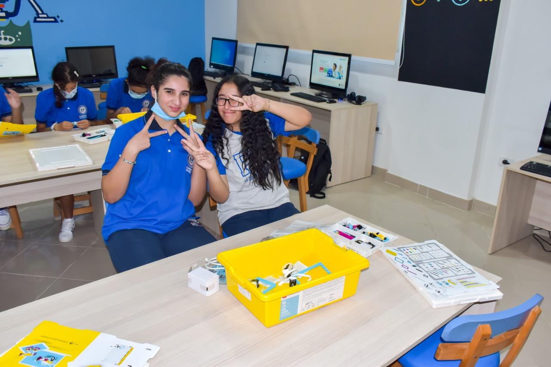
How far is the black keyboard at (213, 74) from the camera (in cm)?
609.8
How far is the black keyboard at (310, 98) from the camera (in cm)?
440.6
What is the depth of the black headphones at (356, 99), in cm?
428.9
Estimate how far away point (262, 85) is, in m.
5.039
